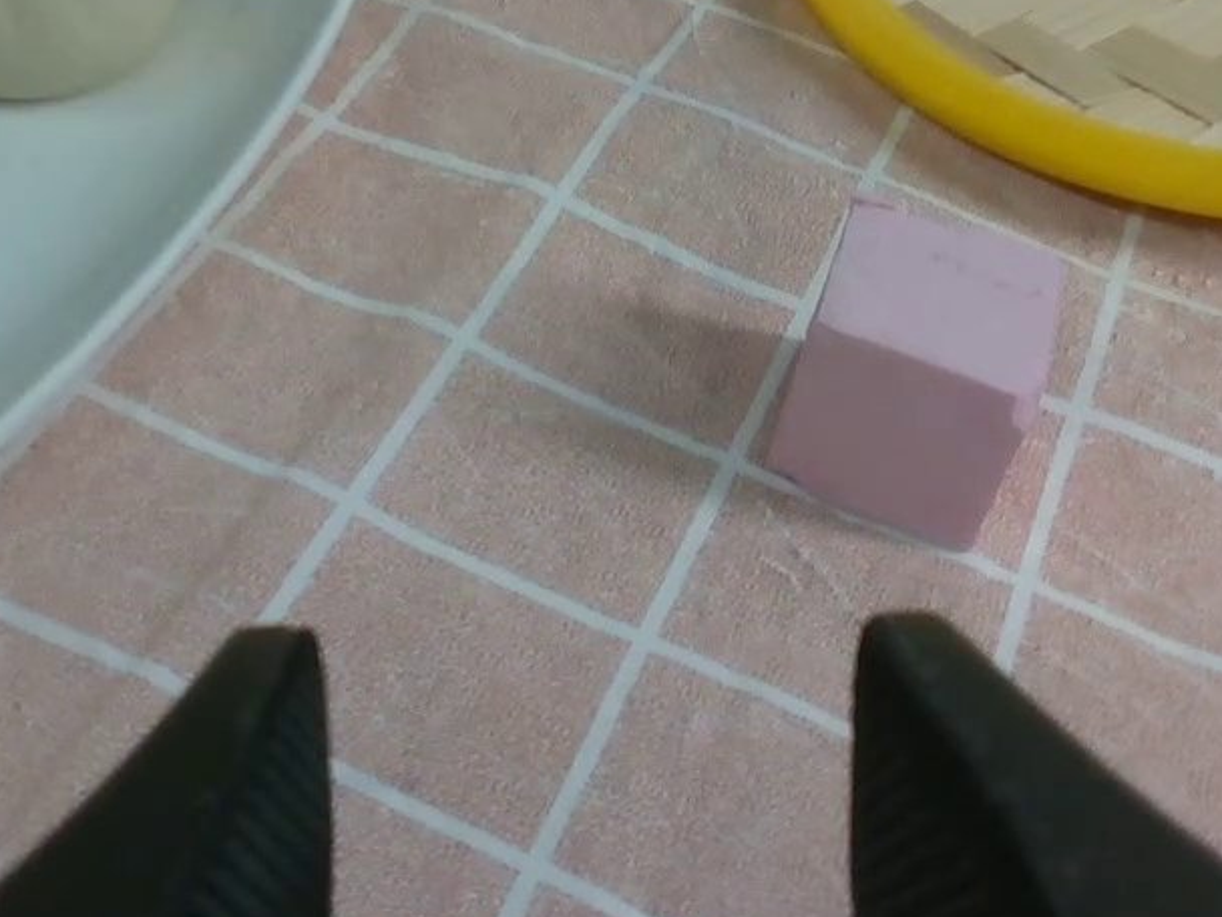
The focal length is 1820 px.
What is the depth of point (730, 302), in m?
0.319
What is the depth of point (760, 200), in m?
0.340
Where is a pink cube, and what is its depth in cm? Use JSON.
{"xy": [925, 354], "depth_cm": 26.6}
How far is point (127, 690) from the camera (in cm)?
24.7
